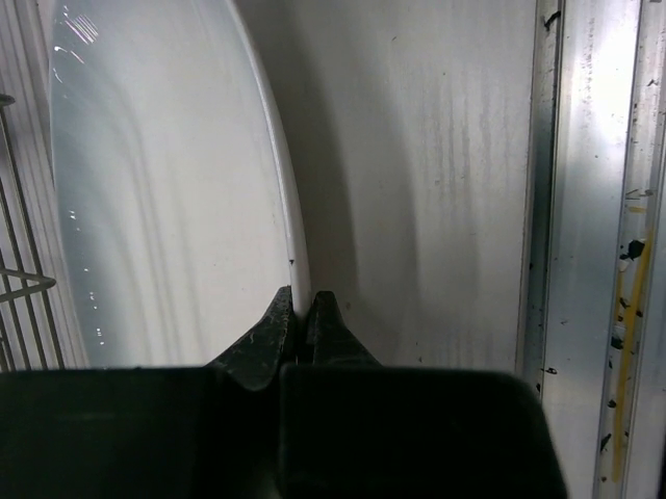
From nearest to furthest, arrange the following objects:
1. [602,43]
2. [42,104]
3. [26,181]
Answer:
1. [602,43]
2. [42,104]
3. [26,181]

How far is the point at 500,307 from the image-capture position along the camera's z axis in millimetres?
146

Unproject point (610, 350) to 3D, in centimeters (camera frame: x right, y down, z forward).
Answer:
(9.4, 3.2, 13.4)

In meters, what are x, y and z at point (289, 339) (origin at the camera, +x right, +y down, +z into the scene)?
(-0.008, 0.021, 0.098)

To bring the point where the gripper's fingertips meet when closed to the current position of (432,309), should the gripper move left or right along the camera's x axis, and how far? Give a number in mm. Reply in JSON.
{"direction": "right", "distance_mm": 47}

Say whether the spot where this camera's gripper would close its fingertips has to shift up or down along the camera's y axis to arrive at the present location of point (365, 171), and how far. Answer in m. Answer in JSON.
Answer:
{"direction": "up", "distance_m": 0.049}

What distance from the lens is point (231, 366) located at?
0.08 m

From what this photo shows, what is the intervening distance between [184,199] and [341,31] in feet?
0.33

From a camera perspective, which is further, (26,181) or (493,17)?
(26,181)

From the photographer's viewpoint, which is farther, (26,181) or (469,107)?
(26,181)

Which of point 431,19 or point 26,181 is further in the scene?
point 26,181

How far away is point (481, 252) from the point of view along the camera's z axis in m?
0.14

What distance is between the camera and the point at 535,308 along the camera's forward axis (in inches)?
5.55

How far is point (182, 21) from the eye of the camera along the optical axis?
0.534 feet

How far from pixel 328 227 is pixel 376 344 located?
5.5 cm

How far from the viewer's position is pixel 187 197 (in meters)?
0.19

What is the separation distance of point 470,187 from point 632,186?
0.150 feet

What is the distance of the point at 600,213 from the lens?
12.5cm

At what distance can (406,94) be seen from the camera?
5.70 inches

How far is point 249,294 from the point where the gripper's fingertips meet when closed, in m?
0.04

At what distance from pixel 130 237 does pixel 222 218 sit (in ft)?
0.26

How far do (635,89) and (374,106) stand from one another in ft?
0.26

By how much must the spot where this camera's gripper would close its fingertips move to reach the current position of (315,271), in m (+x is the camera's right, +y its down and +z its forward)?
(0.001, -0.008, 0.034)

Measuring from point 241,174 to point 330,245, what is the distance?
0.05 m

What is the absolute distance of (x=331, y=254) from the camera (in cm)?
17.7

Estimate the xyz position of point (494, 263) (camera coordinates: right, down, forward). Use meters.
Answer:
(0.060, 0.004, 0.144)

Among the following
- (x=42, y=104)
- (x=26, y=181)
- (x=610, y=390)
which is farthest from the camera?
(x=26, y=181)
